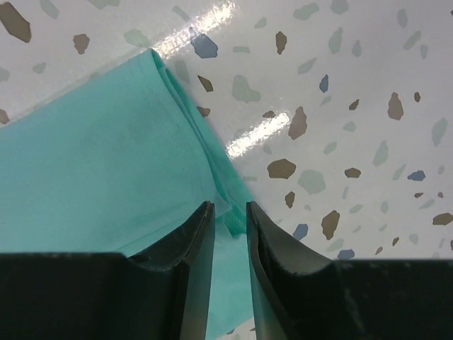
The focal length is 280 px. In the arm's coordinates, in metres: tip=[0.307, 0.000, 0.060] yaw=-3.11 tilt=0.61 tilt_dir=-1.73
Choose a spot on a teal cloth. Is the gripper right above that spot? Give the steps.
Teal cloth: at (110, 166)
Spot straight below the gripper: (221, 181)
Offset right in the image ≈ -0.072 m
Offset up in the image ≈ 0.014 m
Image right, in the arm's axes = (cos(yaw), sin(yaw)) = (cos(-3.11), sin(-3.11)) = (-1.000, -0.032)
Image up, in the arm's axes = (-sin(yaw), cos(yaw)) = (0.032, -1.000)
Move = offset right × image right + offset up × image up = -0.072 × (-1.000, -0.032) + 0.014 × (0.032, -1.000) = (0.072, -0.012) m
New position = tip + move = (0.307, 0.000) + (0.072, -0.012) = (0.379, -0.012) m
Length of the move = √(0.072² + (-0.012)²) = 0.073 m
Lined up (within 0.02 m)? 0.073 ≥ 0.02, so no
